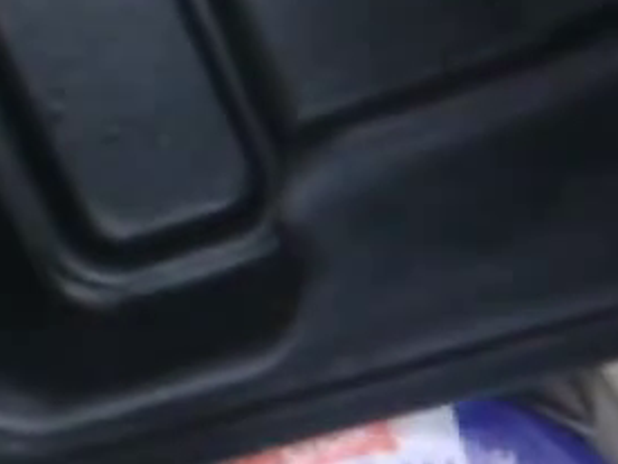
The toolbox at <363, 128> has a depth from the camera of 0.09 m.
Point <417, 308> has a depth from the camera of 0.09 m.
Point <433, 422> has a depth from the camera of 0.10 m.
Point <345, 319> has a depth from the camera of 0.09 m.
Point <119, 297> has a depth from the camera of 0.11 m.
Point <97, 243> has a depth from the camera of 0.11 m.
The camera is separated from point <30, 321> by 0.11 m.
